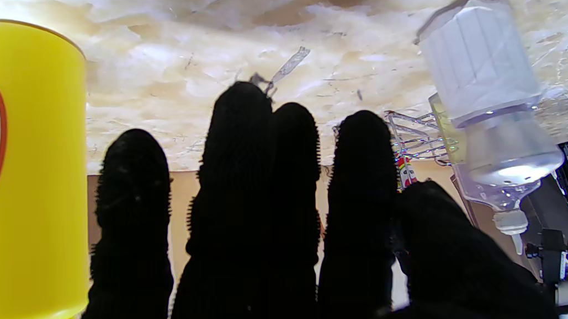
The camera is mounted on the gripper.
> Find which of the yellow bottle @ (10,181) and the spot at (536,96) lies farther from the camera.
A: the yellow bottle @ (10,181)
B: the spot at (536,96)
B
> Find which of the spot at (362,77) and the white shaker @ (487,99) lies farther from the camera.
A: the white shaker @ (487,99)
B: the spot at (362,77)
B
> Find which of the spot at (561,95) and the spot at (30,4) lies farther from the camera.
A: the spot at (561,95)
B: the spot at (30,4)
A
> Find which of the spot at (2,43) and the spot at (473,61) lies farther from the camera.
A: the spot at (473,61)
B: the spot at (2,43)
A
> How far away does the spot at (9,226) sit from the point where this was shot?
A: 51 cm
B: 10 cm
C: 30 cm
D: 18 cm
B
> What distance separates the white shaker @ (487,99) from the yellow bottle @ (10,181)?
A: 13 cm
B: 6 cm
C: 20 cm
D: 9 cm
C
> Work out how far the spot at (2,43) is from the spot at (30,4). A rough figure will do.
2 cm
